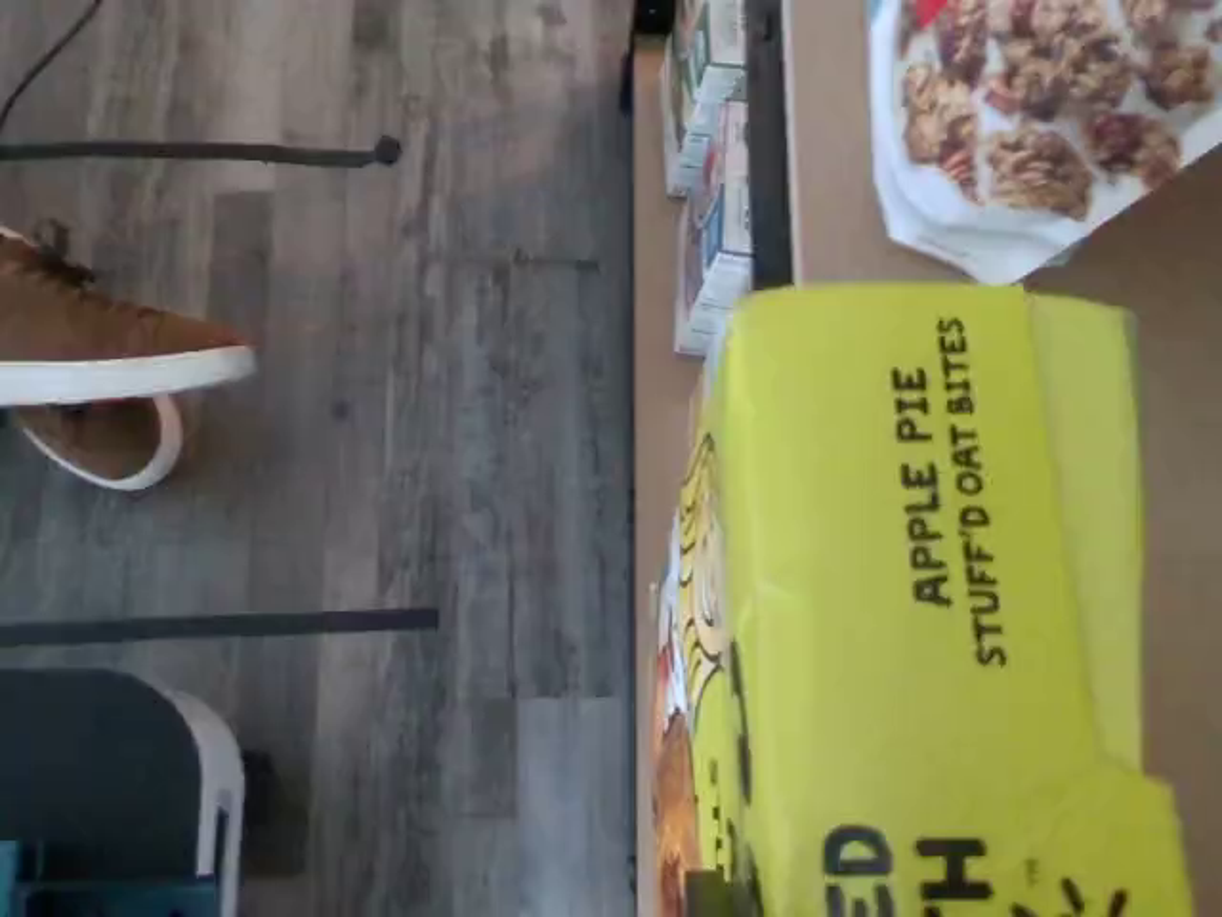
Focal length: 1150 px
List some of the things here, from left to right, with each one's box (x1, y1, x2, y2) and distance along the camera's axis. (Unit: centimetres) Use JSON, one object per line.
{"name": "brown shoe", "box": [0, 231, 256, 405], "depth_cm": 87.1}
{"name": "brown shoe", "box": [13, 395, 183, 491], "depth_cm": 99.4}
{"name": "small white box", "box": [661, 0, 747, 197], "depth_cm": 87.7}
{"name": "white granola bag", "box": [661, 42, 716, 197], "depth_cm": 94.8}
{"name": "small white box", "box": [676, 99, 752, 355], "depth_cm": 86.5}
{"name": "white granola bag", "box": [869, 0, 1222, 283], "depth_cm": 28.8}

